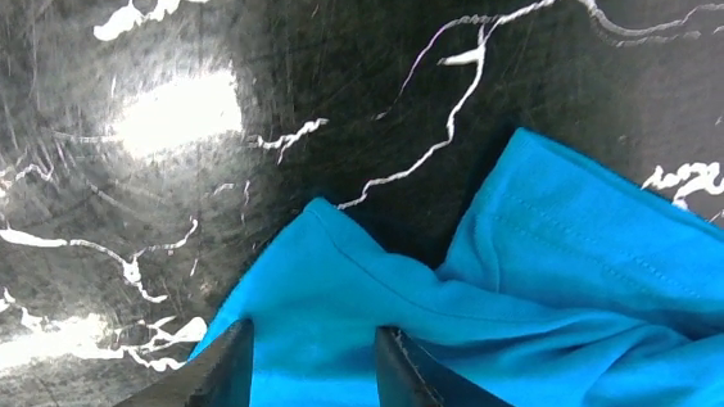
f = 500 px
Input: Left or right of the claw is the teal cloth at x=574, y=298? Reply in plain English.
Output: The teal cloth? right.
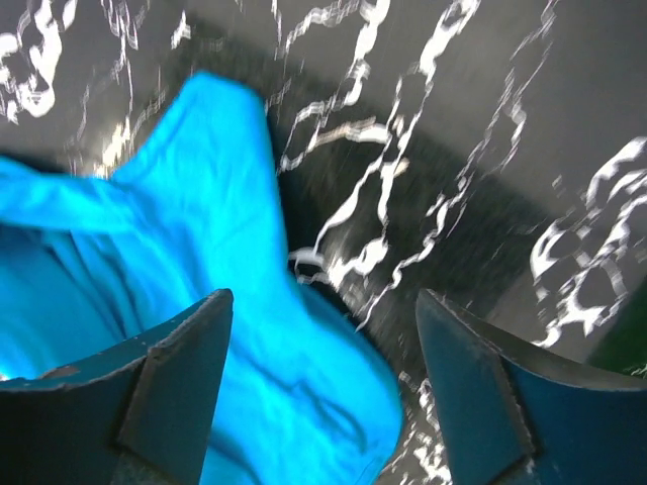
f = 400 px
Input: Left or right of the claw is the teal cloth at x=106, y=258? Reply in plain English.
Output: The teal cloth? left.
